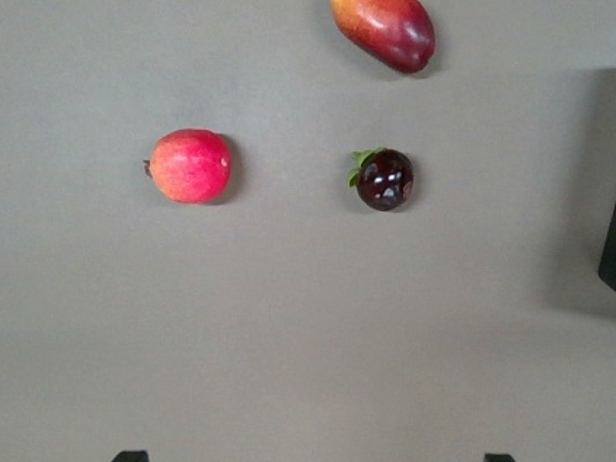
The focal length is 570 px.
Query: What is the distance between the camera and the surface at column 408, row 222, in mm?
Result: 600 mm
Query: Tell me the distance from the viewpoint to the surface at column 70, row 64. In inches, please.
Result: 25 in
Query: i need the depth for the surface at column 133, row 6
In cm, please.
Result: 62 cm
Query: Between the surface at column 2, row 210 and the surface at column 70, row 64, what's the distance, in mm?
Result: 183 mm
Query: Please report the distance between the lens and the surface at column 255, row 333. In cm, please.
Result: 64 cm
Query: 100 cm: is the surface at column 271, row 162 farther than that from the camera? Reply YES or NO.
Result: NO
